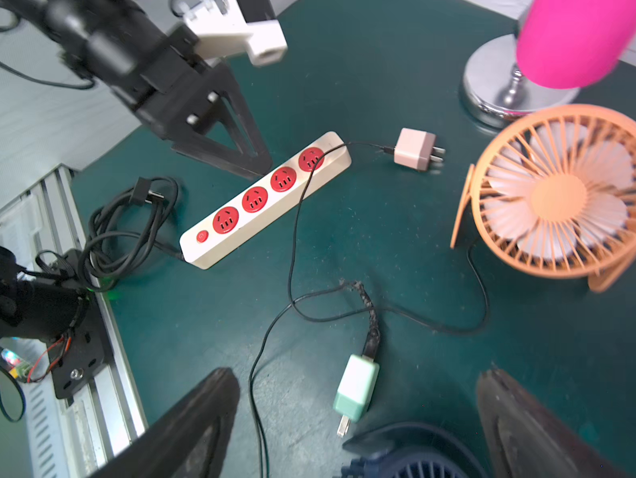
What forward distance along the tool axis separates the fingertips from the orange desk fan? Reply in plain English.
15.6 centimetres ahead.
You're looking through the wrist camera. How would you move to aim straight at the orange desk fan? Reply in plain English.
Move the gripper 17.7 centimetres right and 2.0 centimetres up.
